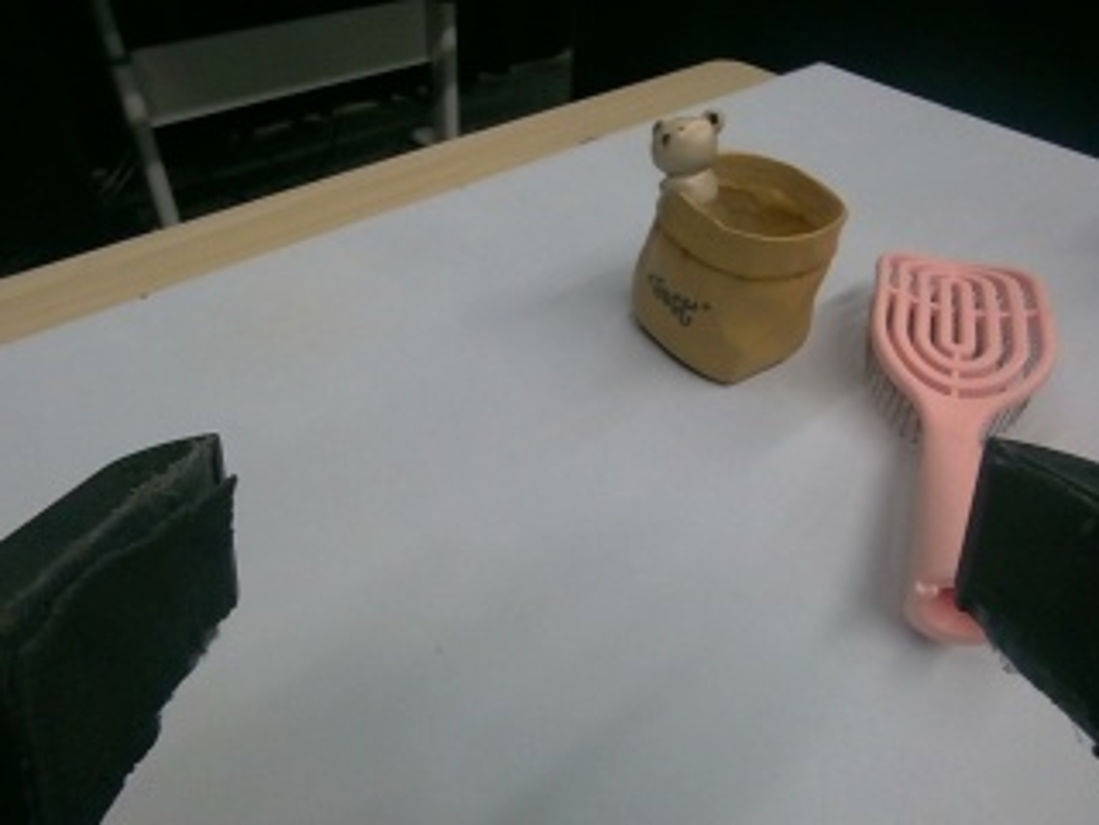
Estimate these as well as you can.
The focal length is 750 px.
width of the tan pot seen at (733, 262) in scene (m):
0.076
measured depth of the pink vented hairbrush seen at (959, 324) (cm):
33.2
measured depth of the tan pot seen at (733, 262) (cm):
29.8
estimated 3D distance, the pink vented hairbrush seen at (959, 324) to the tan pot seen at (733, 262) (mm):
118
